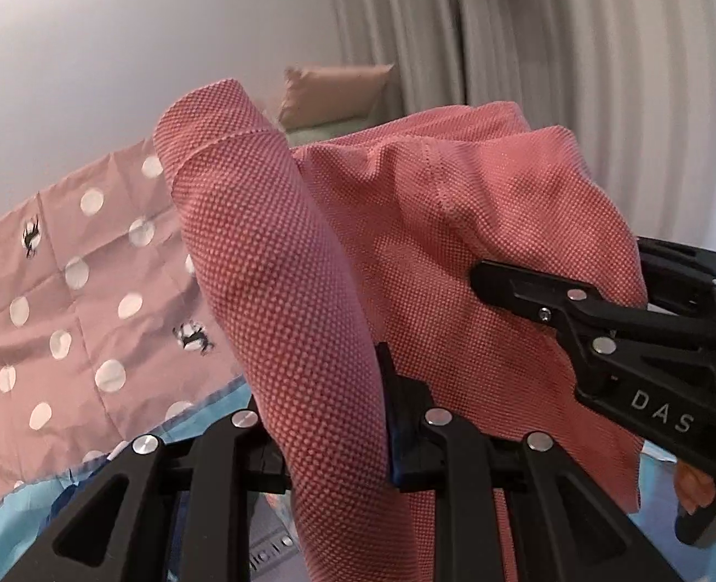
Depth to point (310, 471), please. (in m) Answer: The camera sees point (310, 471) at a depth of 0.074 metres.
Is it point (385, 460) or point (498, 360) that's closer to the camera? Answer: From the camera's viewpoint, the closer of point (385, 460) and point (498, 360) is point (385, 460).
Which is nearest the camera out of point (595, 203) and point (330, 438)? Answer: Checking point (595, 203) against point (330, 438), the one with less depth is point (330, 438).
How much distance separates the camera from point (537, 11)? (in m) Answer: The range from the camera to point (537, 11) is 0.559 metres.
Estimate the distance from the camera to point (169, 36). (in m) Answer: The camera's distance to point (169, 36) comes out to 0.695 metres.
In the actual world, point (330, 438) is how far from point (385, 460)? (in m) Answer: As the crow flies, point (330, 438) to point (385, 460) is 0.017 metres.
